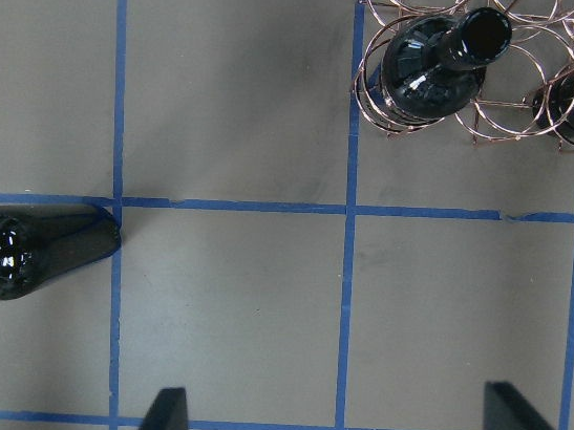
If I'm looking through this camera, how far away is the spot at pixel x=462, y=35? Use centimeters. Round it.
24 centimeters
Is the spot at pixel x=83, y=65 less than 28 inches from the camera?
yep
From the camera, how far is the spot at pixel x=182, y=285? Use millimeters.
518 millimeters
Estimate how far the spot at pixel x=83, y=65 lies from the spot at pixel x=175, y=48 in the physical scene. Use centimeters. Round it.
10 centimeters
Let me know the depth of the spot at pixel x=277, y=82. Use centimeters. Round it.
50 centimeters
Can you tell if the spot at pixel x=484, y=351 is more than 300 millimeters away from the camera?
yep
